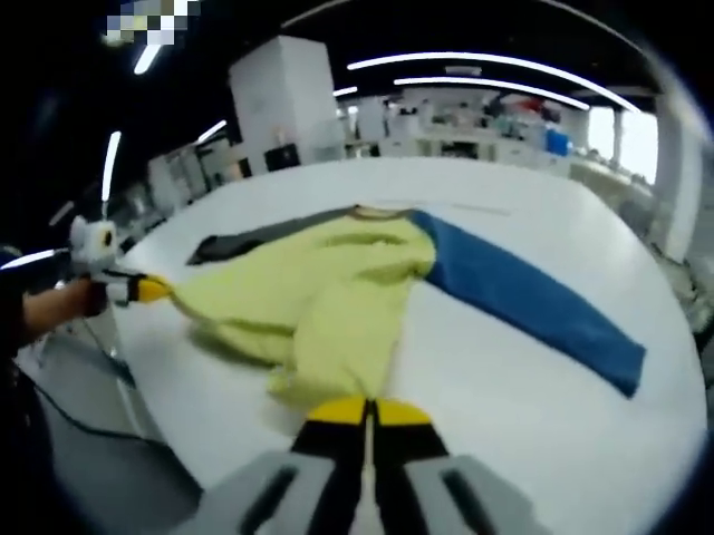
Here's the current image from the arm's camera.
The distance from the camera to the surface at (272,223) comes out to 519 millimetres.
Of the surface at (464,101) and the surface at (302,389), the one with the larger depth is the surface at (464,101).
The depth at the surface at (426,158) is 899 millimetres.
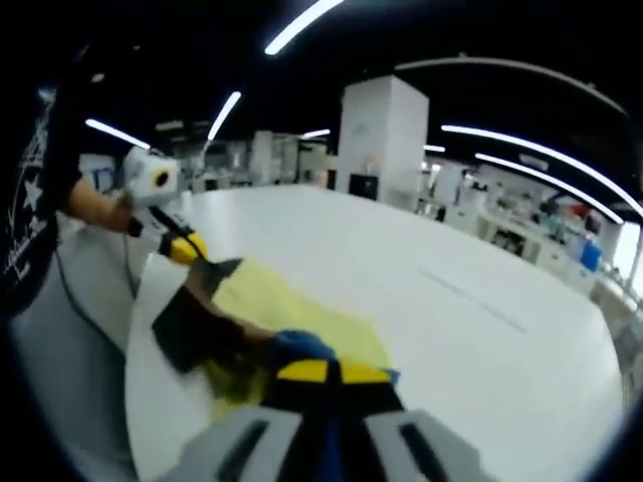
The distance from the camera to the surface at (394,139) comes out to 2456 millimetres.
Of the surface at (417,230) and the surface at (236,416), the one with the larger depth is the surface at (417,230).
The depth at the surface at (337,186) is 3340 millimetres.
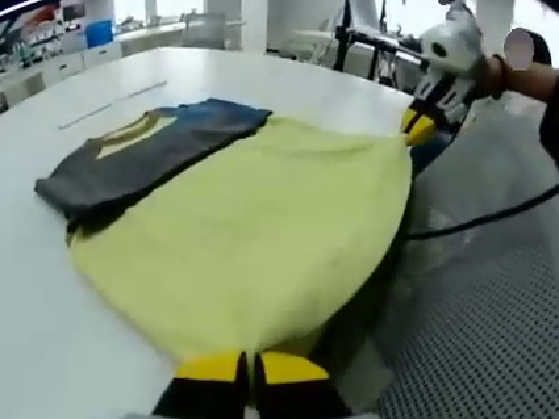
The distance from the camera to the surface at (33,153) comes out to 353 millimetres.
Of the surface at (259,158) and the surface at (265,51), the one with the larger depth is the surface at (265,51).
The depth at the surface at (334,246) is 190 millimetres.
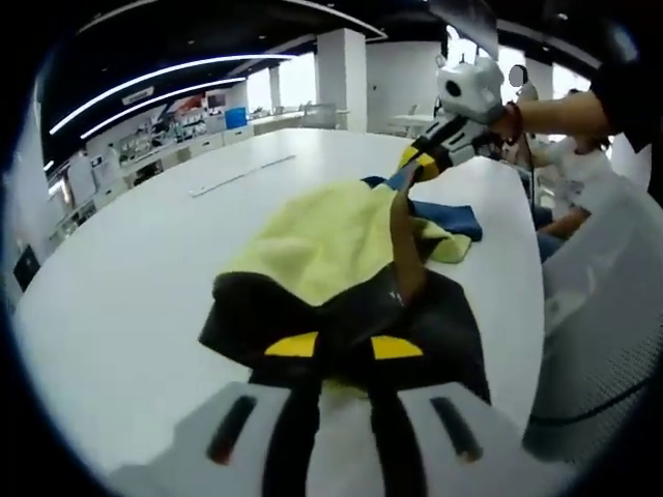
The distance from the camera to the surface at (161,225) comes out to 297 millimetres.
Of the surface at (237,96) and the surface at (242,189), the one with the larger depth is the surface at (237,96).
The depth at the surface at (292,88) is 4716 millimetres.
